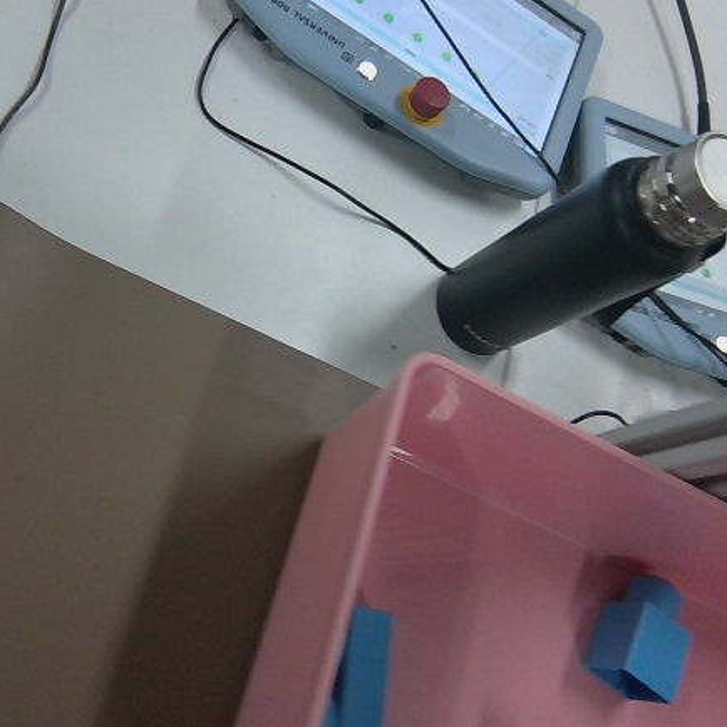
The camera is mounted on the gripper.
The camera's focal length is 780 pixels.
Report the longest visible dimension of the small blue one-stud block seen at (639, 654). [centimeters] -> 6.1 cm.
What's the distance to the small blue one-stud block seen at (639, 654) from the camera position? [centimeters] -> 37.8 cm.
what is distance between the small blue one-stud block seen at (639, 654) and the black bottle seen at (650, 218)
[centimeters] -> 22.1 cm.
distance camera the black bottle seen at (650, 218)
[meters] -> 0.413 m.
